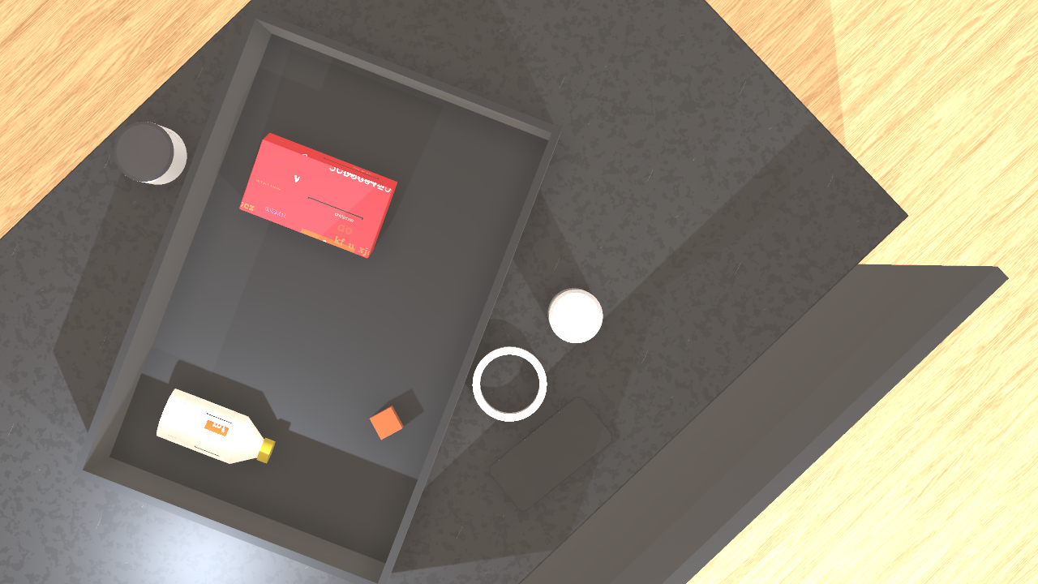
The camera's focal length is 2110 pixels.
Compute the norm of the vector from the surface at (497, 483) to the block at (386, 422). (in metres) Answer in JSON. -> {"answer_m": 0.16}
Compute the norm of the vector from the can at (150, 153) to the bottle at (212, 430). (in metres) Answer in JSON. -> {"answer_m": 0.35}
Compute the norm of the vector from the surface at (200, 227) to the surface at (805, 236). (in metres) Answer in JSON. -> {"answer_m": 0.77}
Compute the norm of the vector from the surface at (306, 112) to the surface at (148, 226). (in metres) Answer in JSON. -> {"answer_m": 0.25}
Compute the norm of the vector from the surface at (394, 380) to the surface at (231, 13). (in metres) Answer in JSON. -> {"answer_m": 1.16}
